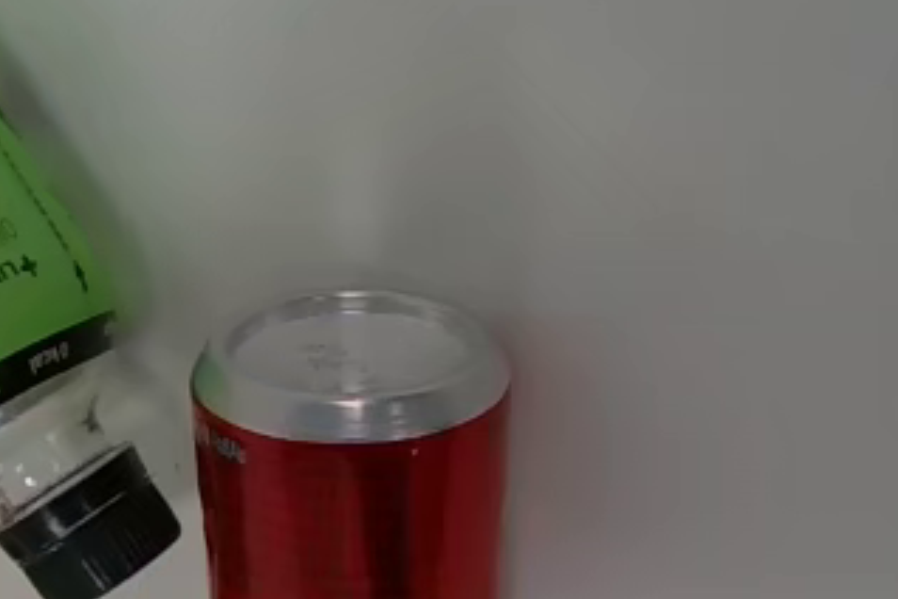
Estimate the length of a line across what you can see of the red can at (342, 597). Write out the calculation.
True span ≈ 4.7 cm
Edges: (213, 597), (495, 597)
Span in the image = 495 − 213 = 282 px
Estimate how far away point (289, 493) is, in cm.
16.5
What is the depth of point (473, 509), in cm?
17.4
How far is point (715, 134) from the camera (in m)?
0.170
